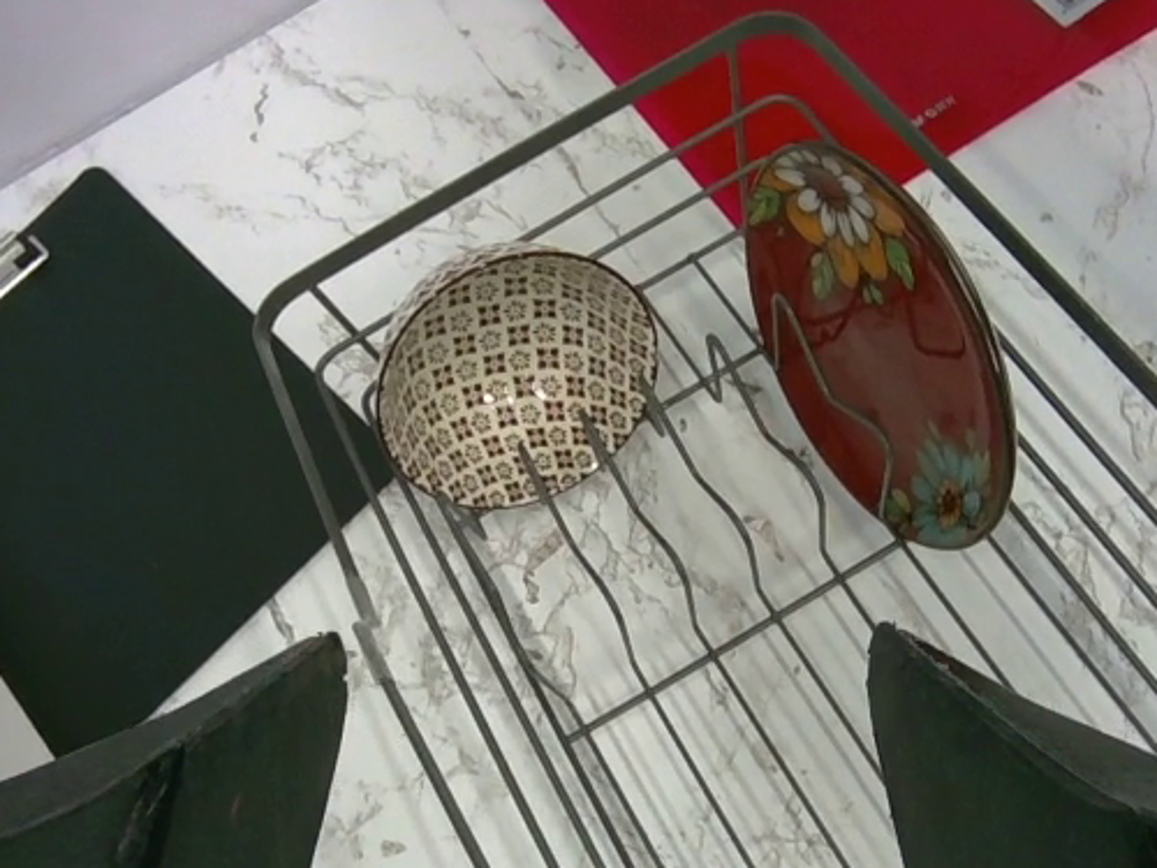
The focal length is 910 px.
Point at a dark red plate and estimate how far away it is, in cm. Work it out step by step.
Position in the image: (871, 318)
Endpoints: (784, 152), (978, 539)
Apparent span = √((978 - 784)² + (539 - 152)²) = 433 px
Physical span ≈ 15.1 cm
Depth = focal length · physical span / apparent span = 910 · 15.1 / 433 = 31.7 cm
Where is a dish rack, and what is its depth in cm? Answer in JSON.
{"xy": [644, 637], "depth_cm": 40.0}
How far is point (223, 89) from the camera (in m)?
0.56
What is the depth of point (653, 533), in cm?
41.1
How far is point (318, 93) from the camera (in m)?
0.54
